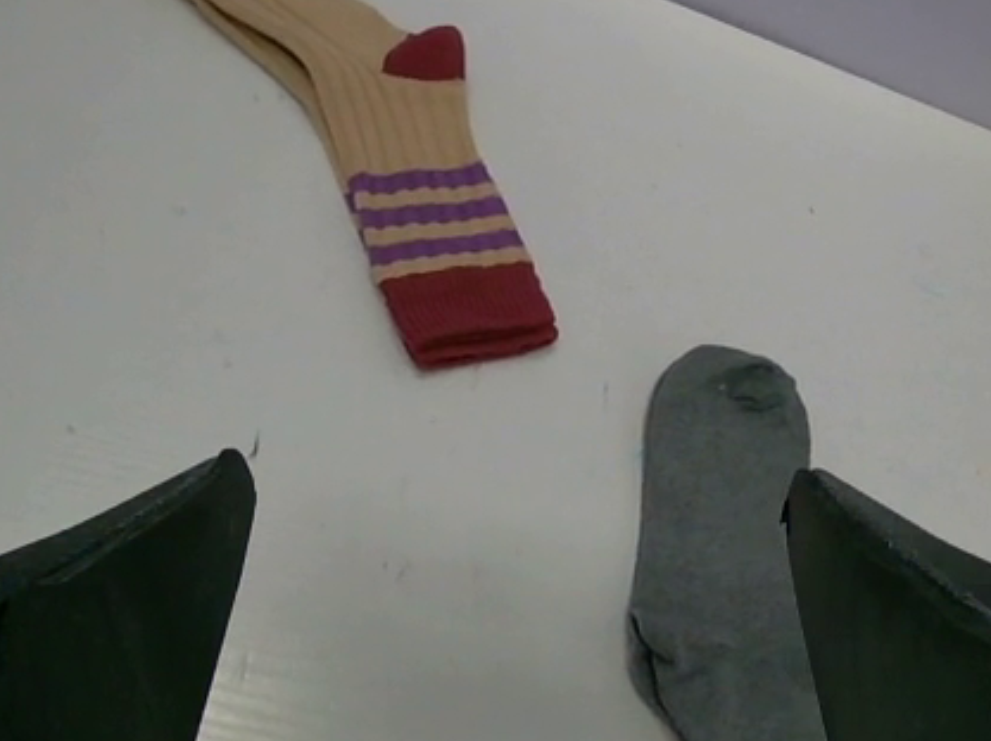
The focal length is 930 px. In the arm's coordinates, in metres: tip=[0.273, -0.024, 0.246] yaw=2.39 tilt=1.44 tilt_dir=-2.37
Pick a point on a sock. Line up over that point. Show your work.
Sock: pixel (381, 89)
Spot straight below the gripper: (316, 738)
Error right in the image: about -0.016 m (measured in the arm's xy plane; from this camera angle, the point appears right of the landing spot)
Error up in the image: about 0.313 m
Image right, in the arm's axes = (cos(yaw), sin(yaw)) = (cos(2.39), sin(2.39)) = (-0.731, 0.683)
Image up, in the arm's axes = (-sin(yaw), cos(yaw)) = (-0.683, -0.731)
Move = error right * image right + error up * image up = -0.016 * (-0.731, 0.683) + 0.313 * (-0.683, -0.731) = (-0.202, -0.240) m
Goal = tip + move = (0.273, -0.024) + (-0.202, -0.240) = (0.071, -0.264) m
Length of the move = sqrt((-0.202)^2 + (-0.240)^2) = 0.314 m
Already lined up (within 0.02 m)? 0.314 >= 0.02, so no
